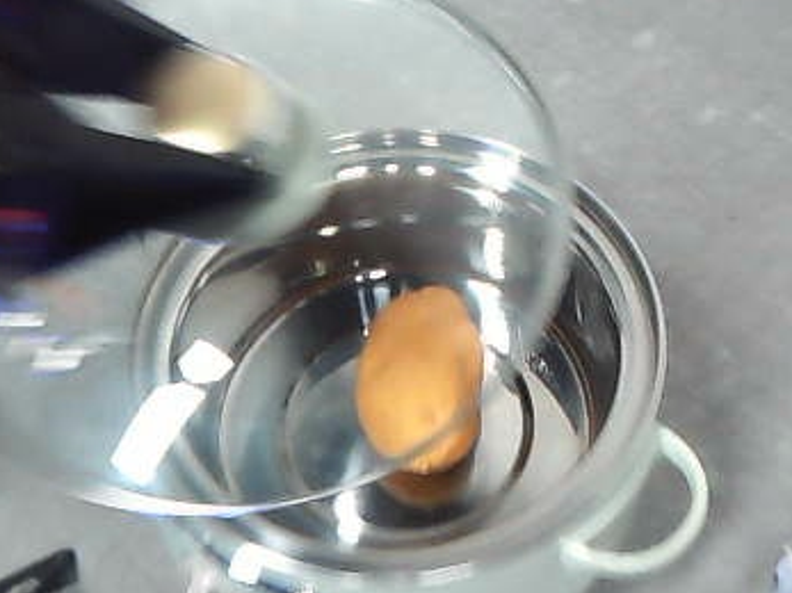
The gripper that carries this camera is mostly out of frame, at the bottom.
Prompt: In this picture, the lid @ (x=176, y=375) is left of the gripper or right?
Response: Left for the lid @ (x=176, y=375).

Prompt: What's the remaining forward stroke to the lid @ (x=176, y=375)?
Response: 32.6cm in the pointing direction.

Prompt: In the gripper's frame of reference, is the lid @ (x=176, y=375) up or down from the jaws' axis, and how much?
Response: Shift 9.7cm down.

